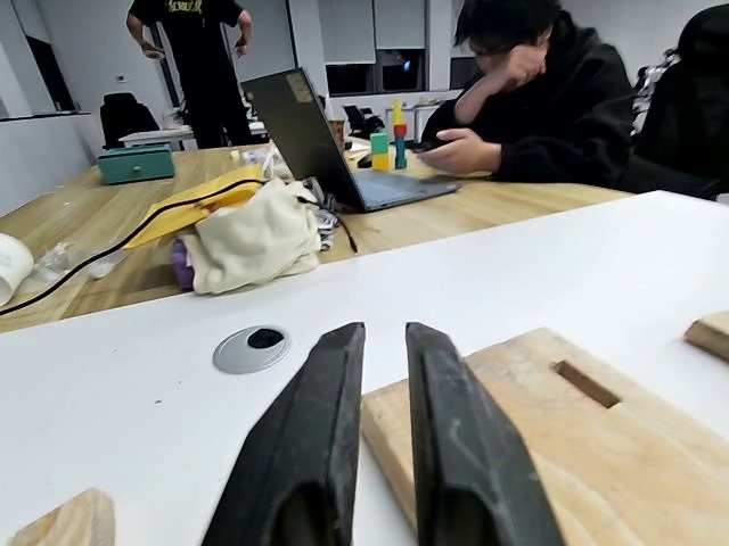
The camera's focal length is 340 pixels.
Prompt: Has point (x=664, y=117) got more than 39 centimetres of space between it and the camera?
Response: Yes.

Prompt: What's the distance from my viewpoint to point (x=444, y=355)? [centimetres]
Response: 7.5 centimetres.

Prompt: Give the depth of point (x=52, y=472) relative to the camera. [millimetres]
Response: 189 millimetres.

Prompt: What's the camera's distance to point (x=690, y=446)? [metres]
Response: 0.155 metres.

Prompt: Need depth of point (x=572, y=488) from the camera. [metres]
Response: 0.144 metres.

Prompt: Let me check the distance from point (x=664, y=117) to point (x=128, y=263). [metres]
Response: 1.279 metres.

